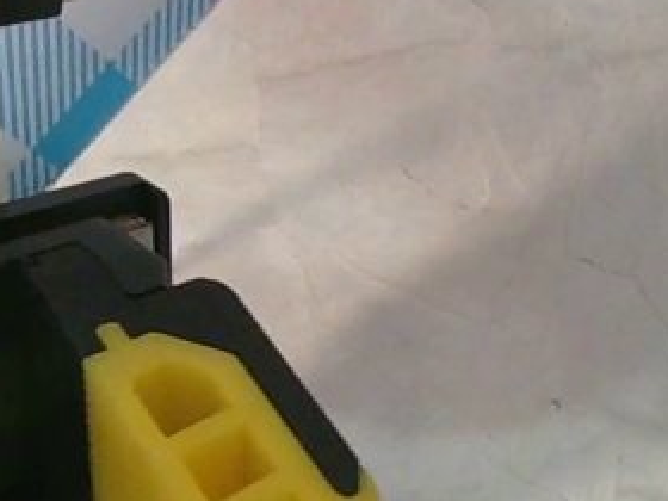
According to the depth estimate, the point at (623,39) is 17.2 inches from the camera.
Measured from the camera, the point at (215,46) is 23.9 inches away.
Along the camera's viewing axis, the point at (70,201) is 6.1 inches out.
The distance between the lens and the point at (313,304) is 18.2 inches.
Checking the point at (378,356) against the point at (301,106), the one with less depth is the point at (378,356).
